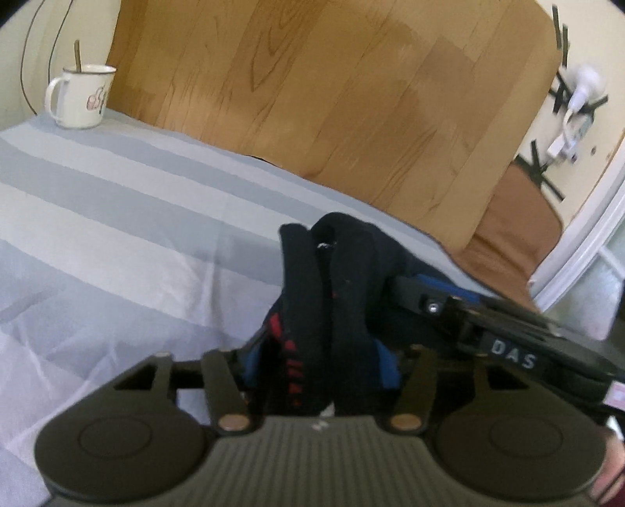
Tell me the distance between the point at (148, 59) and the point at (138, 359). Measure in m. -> 0.445 meters
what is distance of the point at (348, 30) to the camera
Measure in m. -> 0.313 meters
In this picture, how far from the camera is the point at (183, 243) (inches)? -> 8.4 inches
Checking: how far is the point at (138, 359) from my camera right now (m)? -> 0.130 meters
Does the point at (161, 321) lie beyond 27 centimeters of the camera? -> no
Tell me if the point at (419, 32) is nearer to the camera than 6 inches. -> no
